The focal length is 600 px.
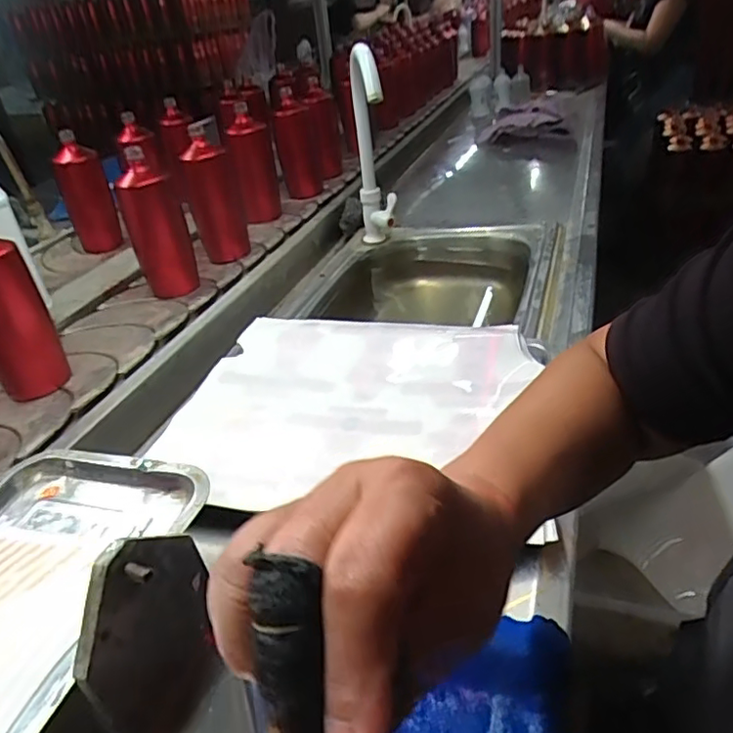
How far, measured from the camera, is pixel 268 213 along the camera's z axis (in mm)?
1625

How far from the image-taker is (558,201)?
134.2 centimetres

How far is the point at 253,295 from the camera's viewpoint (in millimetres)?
878

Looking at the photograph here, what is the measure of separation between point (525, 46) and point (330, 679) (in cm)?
241.2

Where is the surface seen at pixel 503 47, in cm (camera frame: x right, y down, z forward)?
(49.8, -115.6, 215.8)

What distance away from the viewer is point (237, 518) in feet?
1.637

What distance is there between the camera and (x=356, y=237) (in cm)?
107.6

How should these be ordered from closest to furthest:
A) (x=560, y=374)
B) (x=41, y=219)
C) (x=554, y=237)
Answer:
(x=560, y=374), (x=554, y=237), (x=41, y=219)

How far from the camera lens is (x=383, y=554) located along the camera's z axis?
0.520ft

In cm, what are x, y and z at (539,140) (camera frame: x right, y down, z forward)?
(42.4, -55.3, 145.5)

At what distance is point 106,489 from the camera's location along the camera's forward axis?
1.613 feet

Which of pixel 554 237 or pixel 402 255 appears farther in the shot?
pixel 402 255

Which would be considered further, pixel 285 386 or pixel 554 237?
pixel 554 237

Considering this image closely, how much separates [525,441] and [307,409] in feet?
1.128

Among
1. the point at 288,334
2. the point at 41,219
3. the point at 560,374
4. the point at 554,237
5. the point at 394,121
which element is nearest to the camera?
the point at 560,374

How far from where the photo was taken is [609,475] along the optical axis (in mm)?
357

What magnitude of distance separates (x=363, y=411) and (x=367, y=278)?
47.4 centimetres

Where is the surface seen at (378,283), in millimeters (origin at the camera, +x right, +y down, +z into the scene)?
(22, -146, 1056)

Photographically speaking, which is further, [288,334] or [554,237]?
[554,237]

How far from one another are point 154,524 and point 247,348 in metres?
0.311

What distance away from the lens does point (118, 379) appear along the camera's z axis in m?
0.712

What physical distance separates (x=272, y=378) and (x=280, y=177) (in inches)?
36.36

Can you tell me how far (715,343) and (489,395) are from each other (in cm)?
30.0
